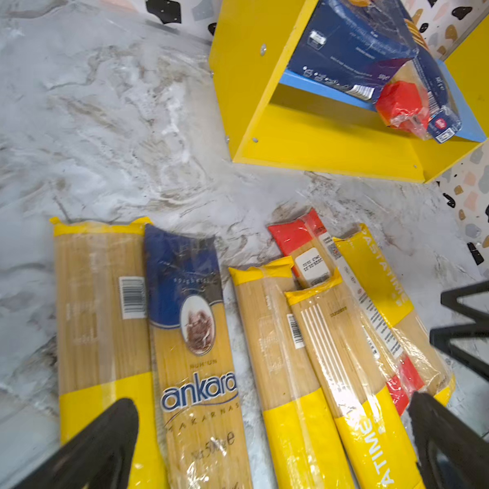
Query: Is the ankara bag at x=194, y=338 leftwards compared to the claw? (yes/no)
Result: yes
Query: How far should I advance the hand so its fingertips are level with the ankara bag (cm)? No need to be exact.
Result: 15
